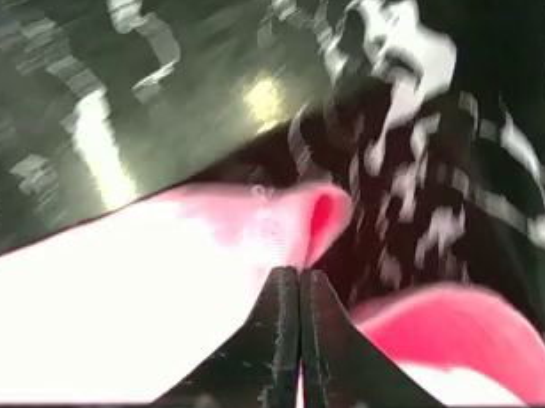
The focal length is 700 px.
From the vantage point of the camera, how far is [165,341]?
28.0cm

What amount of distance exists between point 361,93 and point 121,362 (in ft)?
0.494

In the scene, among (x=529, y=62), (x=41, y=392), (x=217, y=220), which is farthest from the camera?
(x=41, y=392)

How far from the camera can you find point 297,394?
88 millimetres

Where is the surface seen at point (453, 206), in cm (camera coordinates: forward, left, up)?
(23.4, -6.2, -0.1)

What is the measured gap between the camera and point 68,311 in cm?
30.0

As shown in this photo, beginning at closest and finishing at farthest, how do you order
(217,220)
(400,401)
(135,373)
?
(400,401) < (217,220) < (135,373)

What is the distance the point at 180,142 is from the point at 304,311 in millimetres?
152

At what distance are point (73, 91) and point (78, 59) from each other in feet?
0.043

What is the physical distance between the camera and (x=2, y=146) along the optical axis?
0.947ft

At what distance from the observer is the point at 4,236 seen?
12.16 inches

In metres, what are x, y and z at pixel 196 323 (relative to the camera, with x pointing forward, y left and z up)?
(0.274, 0.029, -0.047)

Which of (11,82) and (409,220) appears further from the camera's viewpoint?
(11,82)

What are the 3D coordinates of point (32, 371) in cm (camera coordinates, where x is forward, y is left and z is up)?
(31.3, 10.6, -7.4)

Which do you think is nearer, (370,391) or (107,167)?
(370,391)

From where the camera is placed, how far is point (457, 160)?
0.744ft

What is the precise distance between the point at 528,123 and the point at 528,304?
66 millimetres

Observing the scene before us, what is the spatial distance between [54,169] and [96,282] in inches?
1.95

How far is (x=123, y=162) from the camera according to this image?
10.70 inches

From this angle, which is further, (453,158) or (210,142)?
(210,142)

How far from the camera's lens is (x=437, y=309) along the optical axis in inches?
9.72

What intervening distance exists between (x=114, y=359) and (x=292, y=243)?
0.322 ft

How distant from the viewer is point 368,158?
0.237 meters
